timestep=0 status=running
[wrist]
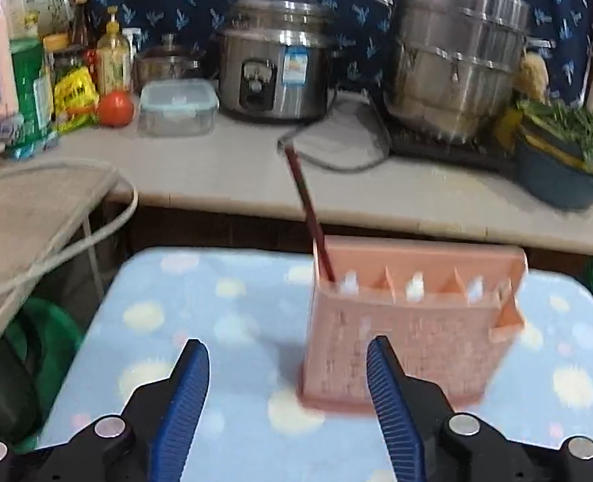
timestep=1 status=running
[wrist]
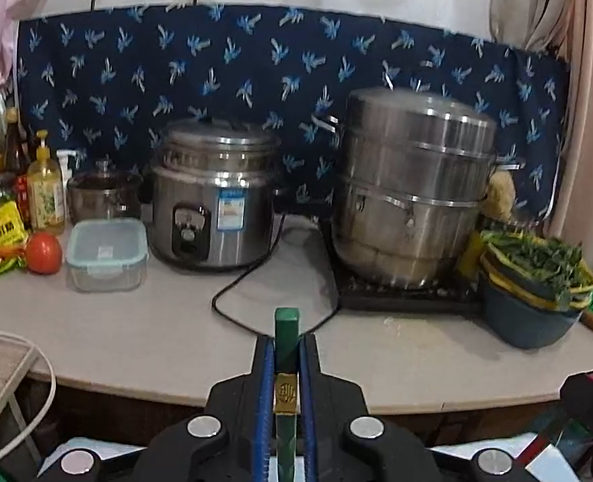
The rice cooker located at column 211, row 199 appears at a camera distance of seventy centimetres.
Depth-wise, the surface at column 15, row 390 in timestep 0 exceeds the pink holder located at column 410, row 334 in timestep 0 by eighteen centimetres.
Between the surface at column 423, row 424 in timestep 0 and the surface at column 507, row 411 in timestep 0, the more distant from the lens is the surface at column 507, row 411 in timestep 0.
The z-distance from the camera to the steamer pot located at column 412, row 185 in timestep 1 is sixty-three centimetres.
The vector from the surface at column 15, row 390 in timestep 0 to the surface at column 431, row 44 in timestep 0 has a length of eighty-nine centimetres.
